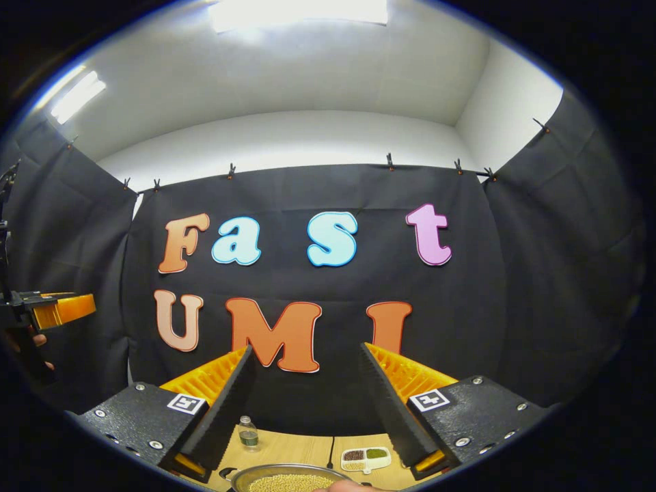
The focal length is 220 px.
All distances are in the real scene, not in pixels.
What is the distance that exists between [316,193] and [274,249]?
1.055 feet

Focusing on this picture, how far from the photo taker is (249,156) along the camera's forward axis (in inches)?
57.88

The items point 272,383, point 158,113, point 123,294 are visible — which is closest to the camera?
point 272,383

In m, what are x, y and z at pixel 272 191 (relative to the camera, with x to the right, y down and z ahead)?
(-0.237, -0.270, 0.899)

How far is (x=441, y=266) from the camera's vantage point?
28.16 inches

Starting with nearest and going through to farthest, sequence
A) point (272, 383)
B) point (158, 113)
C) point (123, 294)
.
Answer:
point (272, 383) < point (123, 294) < point (158, 113)

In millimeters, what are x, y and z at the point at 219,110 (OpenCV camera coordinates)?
(-932, -1418, 1438)

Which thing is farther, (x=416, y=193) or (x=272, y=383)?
(x=416, y=193)

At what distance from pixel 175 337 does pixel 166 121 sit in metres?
2.184

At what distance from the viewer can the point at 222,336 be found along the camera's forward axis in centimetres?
66.4

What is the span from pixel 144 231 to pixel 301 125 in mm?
1498

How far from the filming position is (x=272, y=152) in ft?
4.898

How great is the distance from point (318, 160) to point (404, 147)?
736 mm

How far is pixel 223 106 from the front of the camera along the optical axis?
4.590 ft

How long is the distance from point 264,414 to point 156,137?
2.783 metres

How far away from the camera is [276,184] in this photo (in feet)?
3.007

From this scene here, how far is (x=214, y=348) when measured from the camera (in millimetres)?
653

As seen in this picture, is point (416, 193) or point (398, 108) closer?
point (416, 193)

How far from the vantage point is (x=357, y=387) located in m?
0.602

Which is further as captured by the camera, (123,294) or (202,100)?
(202,100)

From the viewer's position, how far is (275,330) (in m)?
0.655

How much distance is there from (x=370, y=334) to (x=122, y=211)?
1.482 meters

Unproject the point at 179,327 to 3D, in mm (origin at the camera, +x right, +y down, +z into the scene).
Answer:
(-585, 372, 666)
